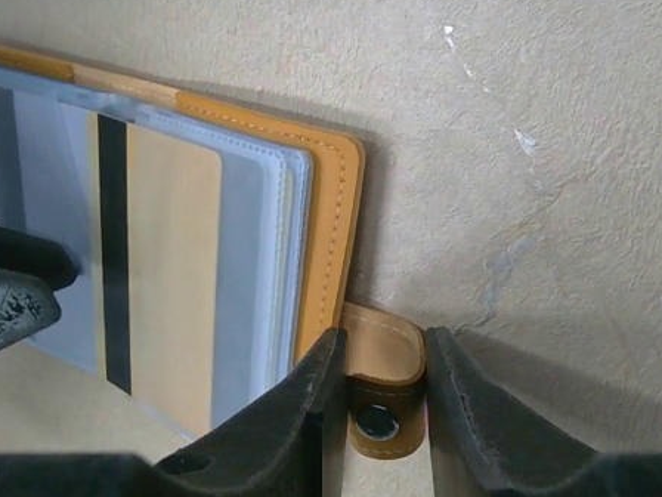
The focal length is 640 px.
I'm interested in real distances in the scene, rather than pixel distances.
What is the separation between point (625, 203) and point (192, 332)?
0.384 ft

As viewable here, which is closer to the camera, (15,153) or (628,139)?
(628,139)

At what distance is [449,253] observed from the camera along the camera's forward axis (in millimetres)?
144

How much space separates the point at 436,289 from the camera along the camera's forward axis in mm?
149

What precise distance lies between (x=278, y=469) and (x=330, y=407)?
34mm

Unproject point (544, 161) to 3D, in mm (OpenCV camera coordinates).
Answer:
(44, -18, 128)

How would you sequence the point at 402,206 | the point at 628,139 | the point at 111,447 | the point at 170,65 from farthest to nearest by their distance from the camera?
1. the point at 111,447
2. the point at 170,65
3. the point at 402,206
4. the point at 628,139

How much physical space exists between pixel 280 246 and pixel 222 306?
0.028m

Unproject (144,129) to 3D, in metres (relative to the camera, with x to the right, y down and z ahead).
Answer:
(-0.048, -0.031, 0.174)

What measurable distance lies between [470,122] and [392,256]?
0.037 metres

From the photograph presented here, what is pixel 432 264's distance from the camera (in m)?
0.148

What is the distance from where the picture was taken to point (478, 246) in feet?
0.459

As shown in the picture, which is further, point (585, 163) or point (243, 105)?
point (243, 105)

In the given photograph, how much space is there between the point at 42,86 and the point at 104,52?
2.1 centimetres

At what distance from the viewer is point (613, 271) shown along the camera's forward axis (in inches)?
4.91

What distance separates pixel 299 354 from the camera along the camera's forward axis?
16.1cm

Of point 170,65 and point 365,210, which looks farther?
point 170,65

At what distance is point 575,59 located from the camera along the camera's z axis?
0.120 metres

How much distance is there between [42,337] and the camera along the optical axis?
23.0 centimetres

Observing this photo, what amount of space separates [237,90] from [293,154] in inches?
1.23

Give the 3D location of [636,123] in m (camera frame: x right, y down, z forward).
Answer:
(0.057, -0.024, 0.116)

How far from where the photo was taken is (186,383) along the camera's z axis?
188 millimetres

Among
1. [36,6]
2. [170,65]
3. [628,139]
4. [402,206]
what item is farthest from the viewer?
[36,6]
